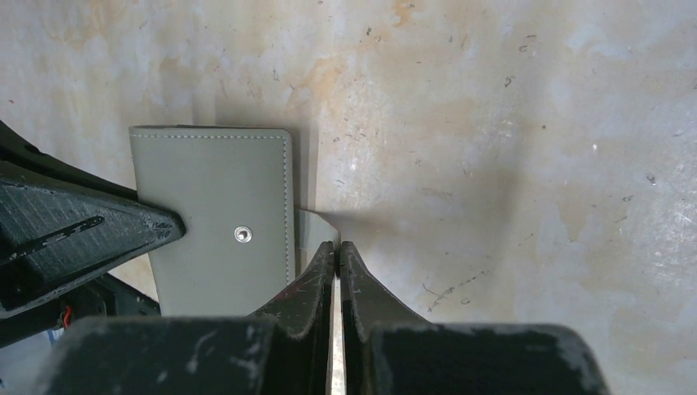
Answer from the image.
- how far away is pixel (478, 88) from the camera in this shot
- 0.132 m.
- is the camera less than 0.2 m away from pixel (550, 181)
(yes/no)
- Yes.
- What's the range from the camera to pixel (172, 29)?
- 0.209 m.
- Between pixel (62, 172) and pixel (77, 161), what's the distance?
- 0.160 m.
- Does pixel (62, 118) fall at a range of less than 0.2 m from the camera? (yes/no)
- No.
